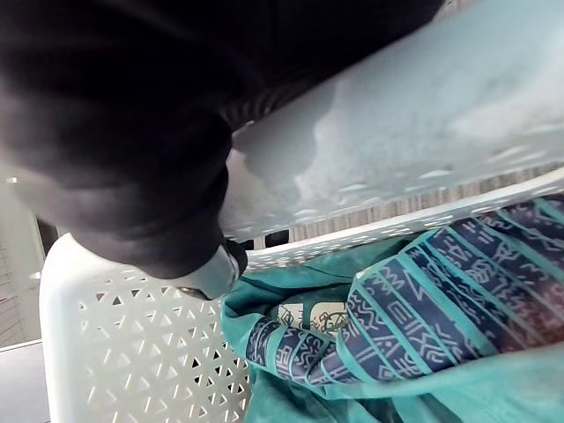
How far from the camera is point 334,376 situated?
0.462 ft

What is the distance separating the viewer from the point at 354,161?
6.6 centimetres

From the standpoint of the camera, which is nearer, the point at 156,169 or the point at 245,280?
the point at 156,169

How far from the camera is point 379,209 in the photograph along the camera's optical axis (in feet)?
0.376

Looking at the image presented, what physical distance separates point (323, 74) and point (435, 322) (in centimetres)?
11.7

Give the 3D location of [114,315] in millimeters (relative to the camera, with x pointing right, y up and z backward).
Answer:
(-84, -48, -138)

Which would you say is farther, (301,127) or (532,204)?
(532,204)

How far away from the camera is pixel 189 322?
0.577 feet

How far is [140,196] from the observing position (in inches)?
2.00

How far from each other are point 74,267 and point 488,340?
181 mm

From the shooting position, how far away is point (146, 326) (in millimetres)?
151

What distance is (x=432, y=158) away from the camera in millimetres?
61

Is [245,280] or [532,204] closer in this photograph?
[532,204]

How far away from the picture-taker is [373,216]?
0.408 feet

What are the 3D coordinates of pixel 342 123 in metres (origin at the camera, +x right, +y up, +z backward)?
(0.016, 0.023, -0.062)

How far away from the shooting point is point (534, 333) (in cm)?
10.8

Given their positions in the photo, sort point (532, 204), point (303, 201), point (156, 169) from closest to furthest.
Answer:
1. point (156, 169)
2. point (303, 201)
3. point (532, 204)

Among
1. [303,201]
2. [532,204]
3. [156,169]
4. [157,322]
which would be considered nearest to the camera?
[156,169]

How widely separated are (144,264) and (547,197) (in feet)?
0.530

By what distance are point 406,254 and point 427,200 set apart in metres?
0.037

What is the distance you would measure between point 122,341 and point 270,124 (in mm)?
139

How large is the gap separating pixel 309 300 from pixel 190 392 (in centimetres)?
9.6

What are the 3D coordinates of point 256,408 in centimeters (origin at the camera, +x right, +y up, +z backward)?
(-1.3, -12.5, -18.0)
